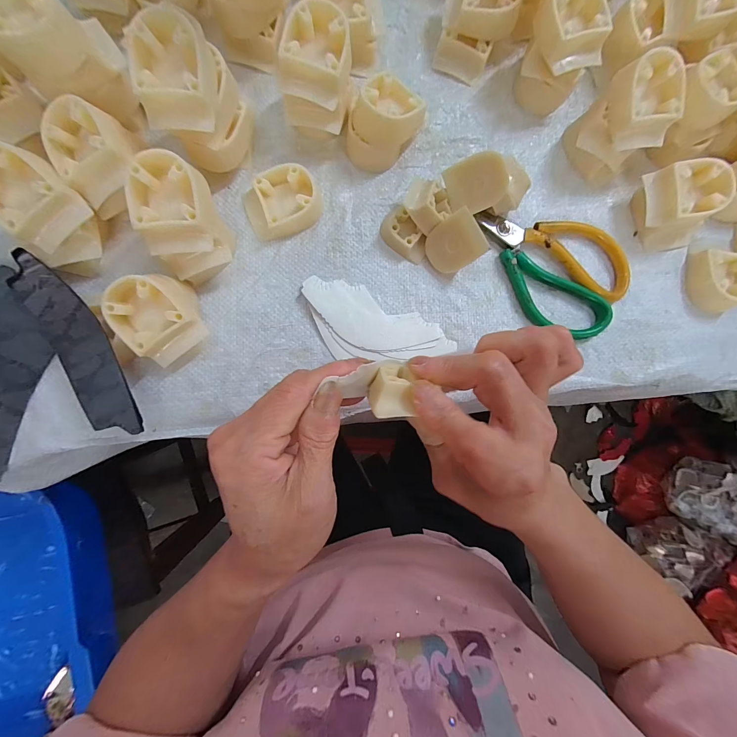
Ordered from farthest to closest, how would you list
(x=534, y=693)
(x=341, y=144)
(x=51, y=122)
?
(x=341, y=144) → (x=51, y=122) → (x=534, y=693)

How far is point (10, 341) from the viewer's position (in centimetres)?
25.2

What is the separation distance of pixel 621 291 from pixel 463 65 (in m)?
0.249

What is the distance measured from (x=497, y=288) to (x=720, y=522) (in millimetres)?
1044

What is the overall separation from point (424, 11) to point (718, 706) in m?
0.547

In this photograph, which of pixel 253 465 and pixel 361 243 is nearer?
pixel 253 465

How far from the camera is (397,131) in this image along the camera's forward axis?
264 mm

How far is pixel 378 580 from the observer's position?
25.2 centimetres

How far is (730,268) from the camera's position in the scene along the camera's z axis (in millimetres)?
296

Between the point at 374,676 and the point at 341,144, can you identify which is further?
the point at 341,144

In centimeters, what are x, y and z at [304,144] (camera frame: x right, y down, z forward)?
(-5.6, -19.7, 29.1)

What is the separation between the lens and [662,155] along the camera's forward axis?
300 millimetres

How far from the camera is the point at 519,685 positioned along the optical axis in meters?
0.177

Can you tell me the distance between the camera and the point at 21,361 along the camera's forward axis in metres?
0.252

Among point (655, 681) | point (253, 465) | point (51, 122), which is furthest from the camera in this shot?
point (51, 122)

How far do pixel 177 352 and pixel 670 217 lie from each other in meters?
0.414

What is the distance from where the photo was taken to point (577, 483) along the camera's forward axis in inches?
40.08

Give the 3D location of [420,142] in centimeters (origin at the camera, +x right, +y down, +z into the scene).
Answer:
(4.7, -20.3, 29.6)

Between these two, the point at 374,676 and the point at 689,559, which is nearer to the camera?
the point at 374,676

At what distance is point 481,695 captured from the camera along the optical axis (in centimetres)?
17.4

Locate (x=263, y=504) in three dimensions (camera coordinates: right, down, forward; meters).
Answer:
(-0.045, 0.059, 0.143)

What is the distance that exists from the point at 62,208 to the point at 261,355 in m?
0.164

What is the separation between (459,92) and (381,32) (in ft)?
0.270
